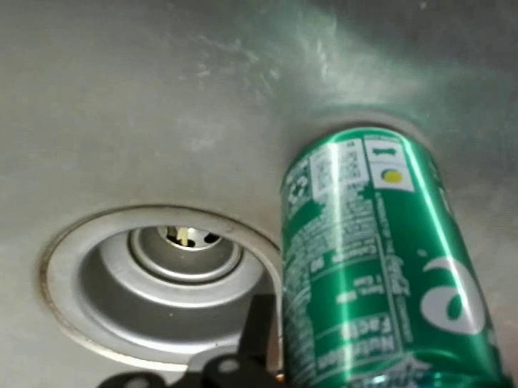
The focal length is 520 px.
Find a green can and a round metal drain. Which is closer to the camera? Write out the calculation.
Green can: pixel (389, 338), depth ≈ 12.3 cm
Round metal drain: pixel (157, 270), depth ≈ 27.8 cm
Compare the depths: 12.3 < 27.8
Answer: green can
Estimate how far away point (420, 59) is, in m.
0.16
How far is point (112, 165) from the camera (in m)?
0.18
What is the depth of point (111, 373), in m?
0.28
